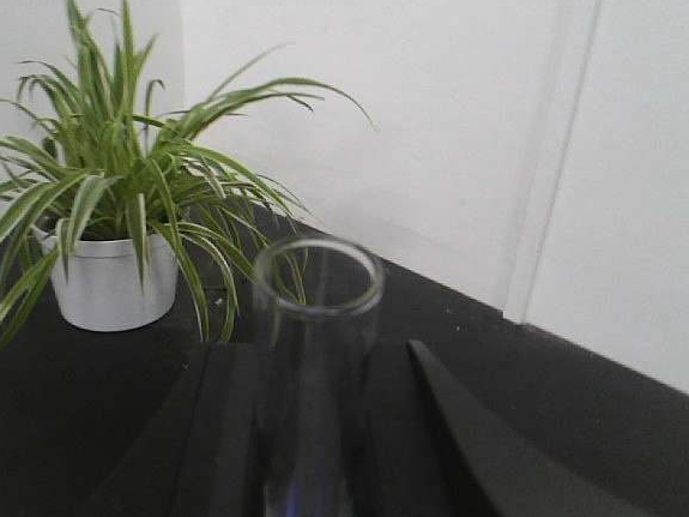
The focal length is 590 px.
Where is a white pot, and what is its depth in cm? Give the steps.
Location: (102, 299)
Edge pixels: (55, 290), (176, 278)
Apparent size = √((176 - 55)² + (290 - 278)²) = 122 px
Physical size ≈ 13.8 cm
Distance from the camera = focal length × physical size / apparent size = 590 × 13.8 / 122 = 66.7 cm
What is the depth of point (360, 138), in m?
0.890
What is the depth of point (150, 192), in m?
0.626
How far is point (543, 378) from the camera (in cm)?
67.4
